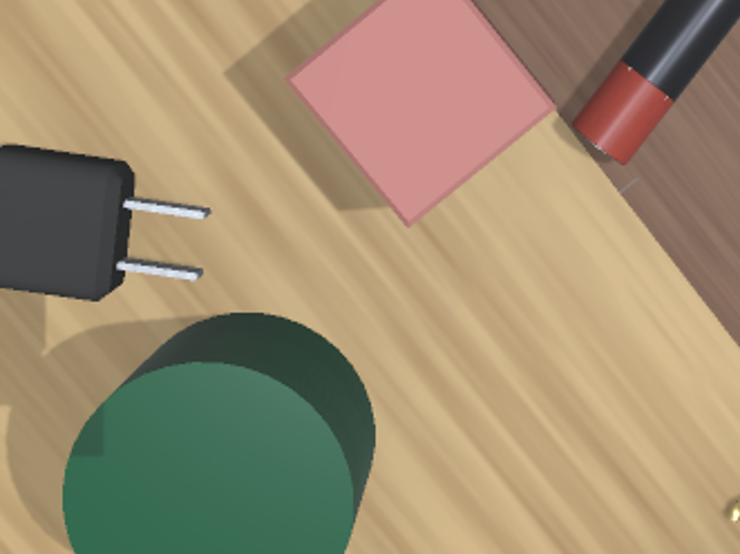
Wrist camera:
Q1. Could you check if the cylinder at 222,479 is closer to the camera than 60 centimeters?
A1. Yes.

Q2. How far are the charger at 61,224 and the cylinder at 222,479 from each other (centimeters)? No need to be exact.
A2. 6 centimeters.

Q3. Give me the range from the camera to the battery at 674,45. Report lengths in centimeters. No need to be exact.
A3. 31 centimeters.

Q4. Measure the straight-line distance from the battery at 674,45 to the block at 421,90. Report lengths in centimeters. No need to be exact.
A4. 5 centimeters.

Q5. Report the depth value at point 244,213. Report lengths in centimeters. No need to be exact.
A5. 34 centimeters.

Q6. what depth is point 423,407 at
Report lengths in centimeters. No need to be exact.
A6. 34 centimeters.

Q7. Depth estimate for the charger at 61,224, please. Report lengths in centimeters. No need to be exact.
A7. 33 centimeters.

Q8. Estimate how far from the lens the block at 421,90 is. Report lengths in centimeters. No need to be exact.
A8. 30 centimeters.

